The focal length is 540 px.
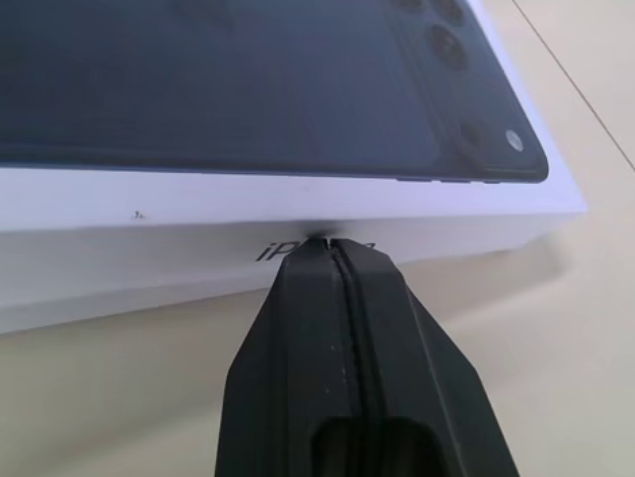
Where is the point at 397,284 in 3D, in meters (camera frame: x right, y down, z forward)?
(0.011, 0.006, 0.077)

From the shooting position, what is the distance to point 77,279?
0.081 m

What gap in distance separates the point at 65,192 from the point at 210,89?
0.103ft

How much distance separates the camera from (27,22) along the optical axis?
7.7cm

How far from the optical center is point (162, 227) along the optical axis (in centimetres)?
7.7

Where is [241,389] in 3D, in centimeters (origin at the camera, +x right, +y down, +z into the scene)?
(-0.9, 1.9, 6.6)

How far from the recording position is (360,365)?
6.5 cm

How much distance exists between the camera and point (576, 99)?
0.222 metres

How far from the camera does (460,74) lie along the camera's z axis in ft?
0.473

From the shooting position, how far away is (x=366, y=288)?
0.074 meters

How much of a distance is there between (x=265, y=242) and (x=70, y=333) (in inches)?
1.66

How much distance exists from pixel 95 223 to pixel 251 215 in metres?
0.024

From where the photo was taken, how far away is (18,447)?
3.49 inches

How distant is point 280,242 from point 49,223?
39 millimetres

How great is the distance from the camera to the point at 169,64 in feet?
0.286

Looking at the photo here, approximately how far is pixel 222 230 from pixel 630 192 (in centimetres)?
18.5

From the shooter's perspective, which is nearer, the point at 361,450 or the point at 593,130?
the point at 361,450

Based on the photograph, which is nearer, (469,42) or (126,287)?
(126,287)

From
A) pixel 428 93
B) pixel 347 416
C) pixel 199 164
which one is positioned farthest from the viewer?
pixel 428 93

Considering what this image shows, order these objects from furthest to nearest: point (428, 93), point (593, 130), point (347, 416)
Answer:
point (593, 130) > point (428, 93) > point (347, 416)

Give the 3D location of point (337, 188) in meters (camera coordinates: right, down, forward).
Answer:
(0.003, -0.009, 0.096)
